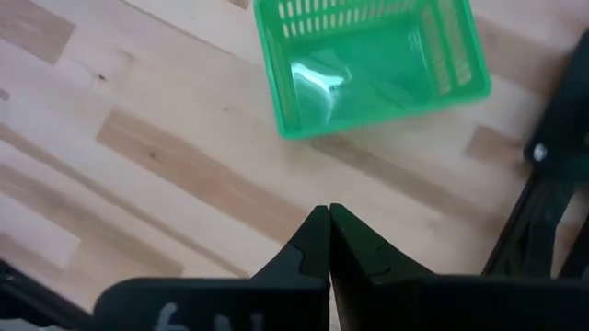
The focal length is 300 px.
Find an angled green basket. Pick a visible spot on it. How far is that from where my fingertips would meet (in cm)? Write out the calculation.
Where the fingertips would meet: pixel (326, 217), depth ≈ 10.9 cm
Angled green basket: pixel (369, 60), depth ≈ 26.9 cm
Ahead = object depth - fingertip depth = 26.9 - 10.9 = 16.0 cm
Right of the fingertips ≈ 5.4 cm
Down from the fingertips ≈ -11.5 cm
Distance = √(ahead² + right² + down²) = √(16.0² + 5.4² + (-11.5)²) = 20.4 cm
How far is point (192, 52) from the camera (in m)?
0.282
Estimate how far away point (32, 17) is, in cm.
29.5
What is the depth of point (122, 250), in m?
0.273
